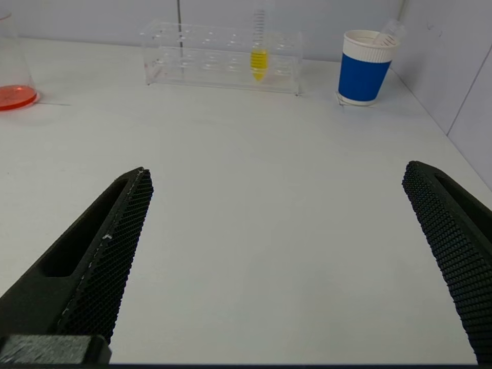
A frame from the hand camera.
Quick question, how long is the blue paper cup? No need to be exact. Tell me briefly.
Roughly 111 mm at its longest.

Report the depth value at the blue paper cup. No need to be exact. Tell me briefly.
Approximately 449 mm.

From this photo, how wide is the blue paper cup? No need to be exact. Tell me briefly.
Roughly 63 mm.

